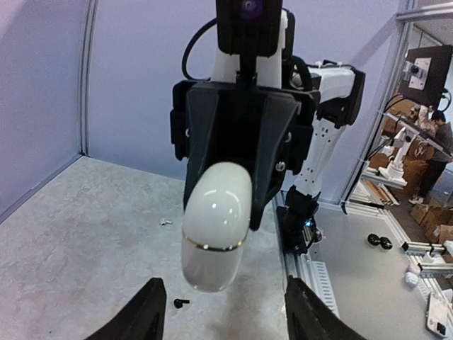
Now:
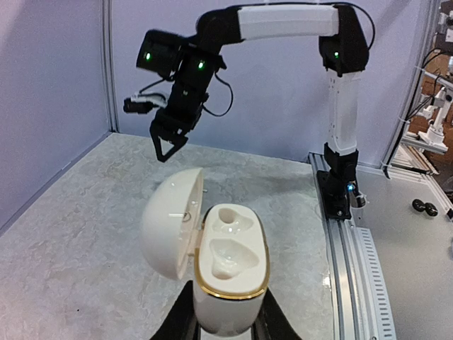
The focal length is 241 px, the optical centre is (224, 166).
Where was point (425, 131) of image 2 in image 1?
[385, 167]
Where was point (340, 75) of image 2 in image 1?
moved
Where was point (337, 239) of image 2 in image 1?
[294, 271]
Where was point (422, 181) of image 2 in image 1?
[379, 216]
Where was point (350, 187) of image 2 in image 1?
[307, 223]
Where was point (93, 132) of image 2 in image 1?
[64, 153]
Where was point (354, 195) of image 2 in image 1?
[312, 230]
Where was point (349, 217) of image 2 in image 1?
[305, 252]
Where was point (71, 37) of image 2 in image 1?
[51, 57]
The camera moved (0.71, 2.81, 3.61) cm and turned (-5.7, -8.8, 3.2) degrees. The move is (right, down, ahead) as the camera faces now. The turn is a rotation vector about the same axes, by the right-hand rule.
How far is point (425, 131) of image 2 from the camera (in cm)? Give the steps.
In image 1: (385, 167)
Lens distortion: too large to triangulate
Estimated depth ≈ 103.4 cm
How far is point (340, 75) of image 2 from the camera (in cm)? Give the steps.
In image 1: it moved, so can't triangulate
Estimated depth ≈ 39.5 cm
